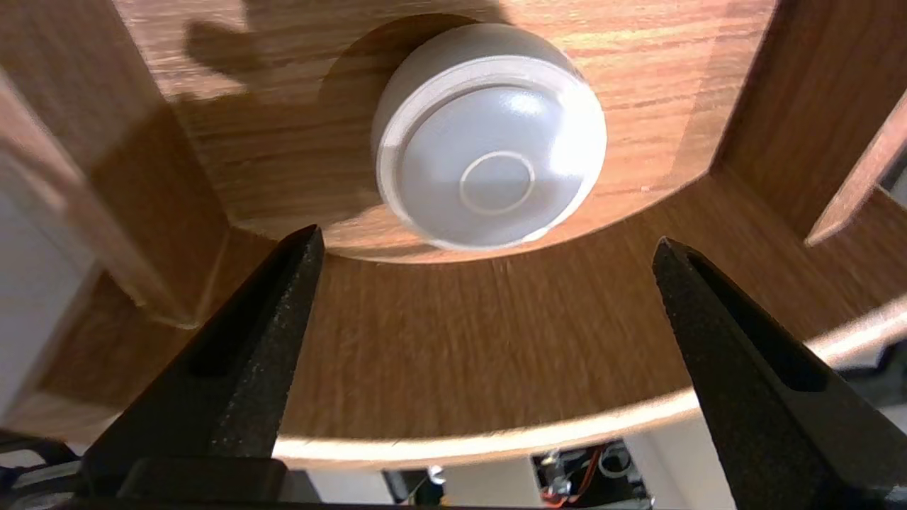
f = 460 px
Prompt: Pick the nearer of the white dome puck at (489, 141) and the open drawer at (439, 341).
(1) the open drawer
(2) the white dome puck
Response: 2

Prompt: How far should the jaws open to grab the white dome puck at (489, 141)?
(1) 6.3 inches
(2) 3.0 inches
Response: 2

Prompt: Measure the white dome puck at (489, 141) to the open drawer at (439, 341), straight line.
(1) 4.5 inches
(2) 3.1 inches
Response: 1

